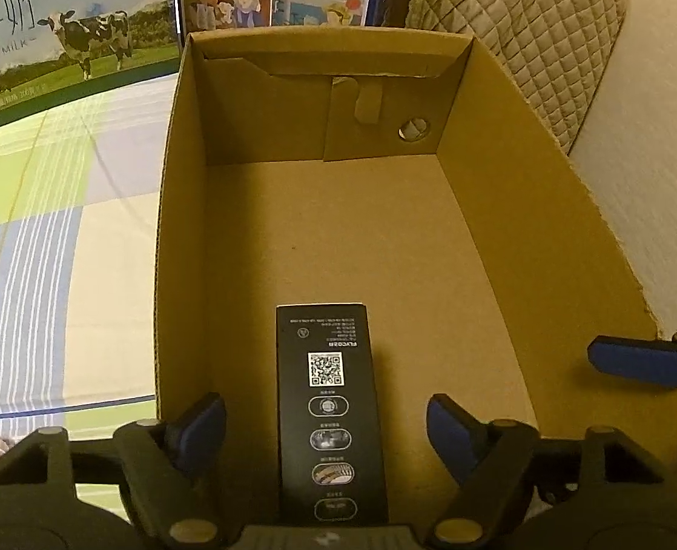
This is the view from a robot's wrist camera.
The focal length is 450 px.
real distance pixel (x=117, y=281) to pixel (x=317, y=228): 155mm.
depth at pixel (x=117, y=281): 300mm.
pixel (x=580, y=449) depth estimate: 83mm.
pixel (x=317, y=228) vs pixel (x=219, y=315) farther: Pixel (x=317, y=228).
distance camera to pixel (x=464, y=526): 60mm.
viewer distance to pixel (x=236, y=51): 278mm.
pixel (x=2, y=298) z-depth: 277mm.
